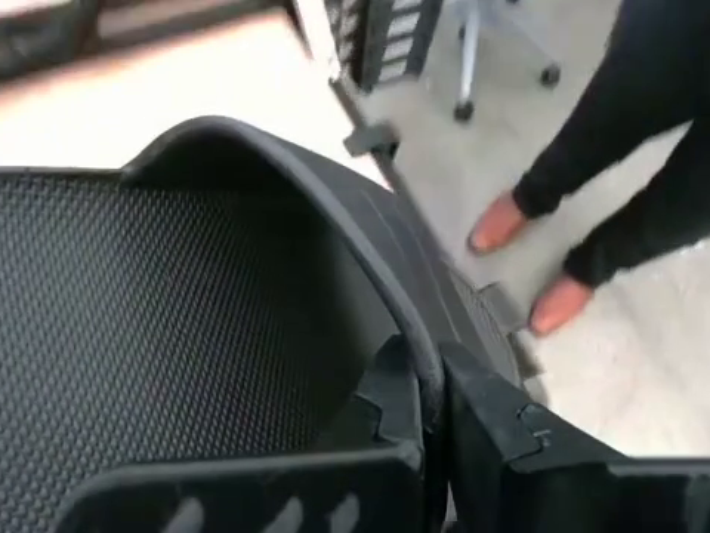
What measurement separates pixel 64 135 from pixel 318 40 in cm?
27.2

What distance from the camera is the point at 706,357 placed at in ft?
4.125

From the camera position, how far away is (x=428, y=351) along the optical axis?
0.086 m

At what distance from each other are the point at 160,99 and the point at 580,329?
115.2cm

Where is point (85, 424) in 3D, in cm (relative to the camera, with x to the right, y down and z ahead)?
(-7.1, 4.2, 13.0)

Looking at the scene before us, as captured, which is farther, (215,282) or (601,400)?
(601,400)

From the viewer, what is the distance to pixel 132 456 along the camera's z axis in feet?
0.430

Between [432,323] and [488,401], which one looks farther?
[432,323]

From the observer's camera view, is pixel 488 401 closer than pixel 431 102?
Yes

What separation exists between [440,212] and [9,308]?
1352 mm

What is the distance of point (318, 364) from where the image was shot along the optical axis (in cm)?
15.6

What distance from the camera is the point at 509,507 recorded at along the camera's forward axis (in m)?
0.059

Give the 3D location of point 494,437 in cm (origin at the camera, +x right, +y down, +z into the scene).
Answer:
(1.9, 2.3, 6.3)

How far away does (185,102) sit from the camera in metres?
0.504

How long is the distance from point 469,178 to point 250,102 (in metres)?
1.083

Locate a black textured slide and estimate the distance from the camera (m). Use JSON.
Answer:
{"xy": [102, 310], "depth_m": 0.140}

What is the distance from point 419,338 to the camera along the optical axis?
87 millimetres

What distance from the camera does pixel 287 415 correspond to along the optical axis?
14.8cm
